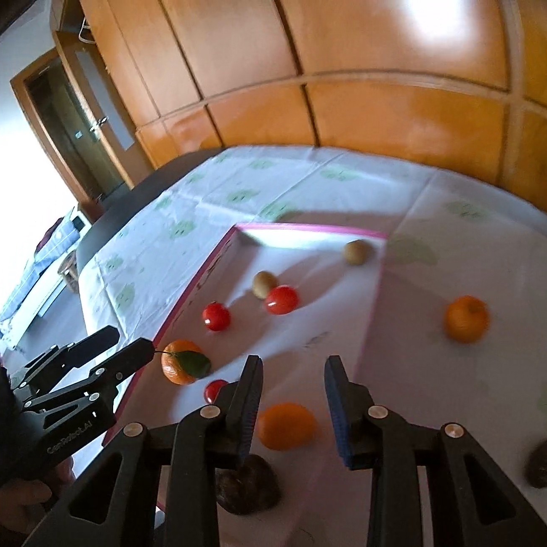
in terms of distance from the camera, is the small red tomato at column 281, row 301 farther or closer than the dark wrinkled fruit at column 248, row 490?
farther
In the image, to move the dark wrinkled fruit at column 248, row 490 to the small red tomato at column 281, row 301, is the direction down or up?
up
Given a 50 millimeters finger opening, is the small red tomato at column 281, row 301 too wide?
no
